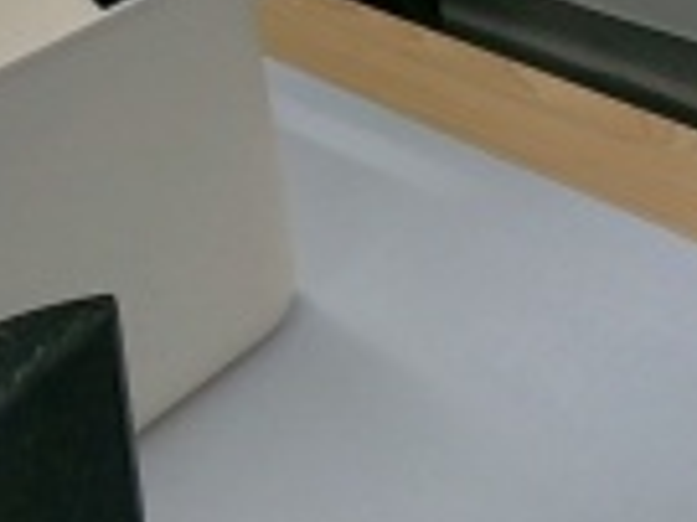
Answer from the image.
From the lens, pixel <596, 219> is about 17.6 in away.
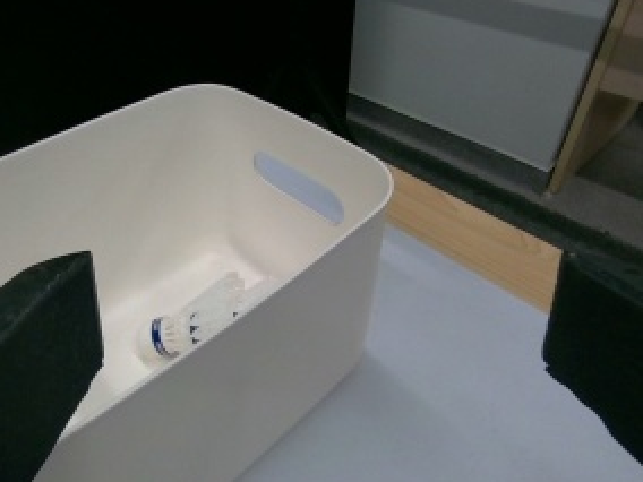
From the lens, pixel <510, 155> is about 58.3 in away.
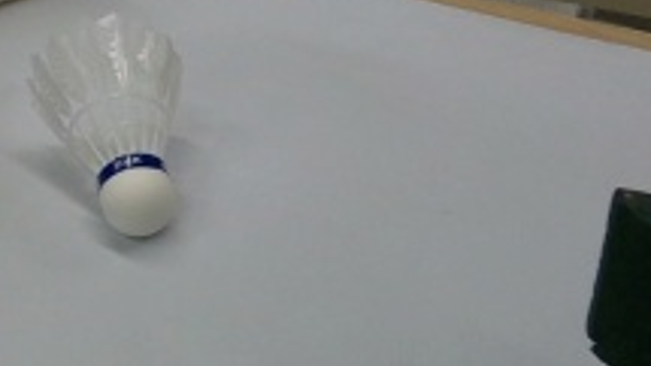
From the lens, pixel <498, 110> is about 12.9 in away.
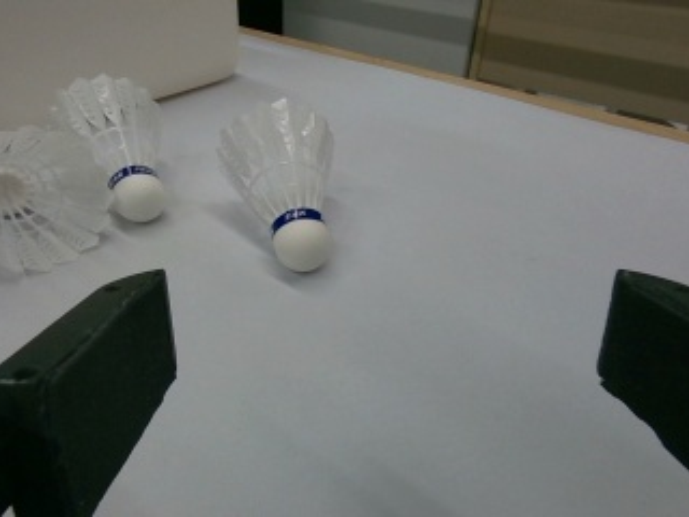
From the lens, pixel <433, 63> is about 59.0 in away.
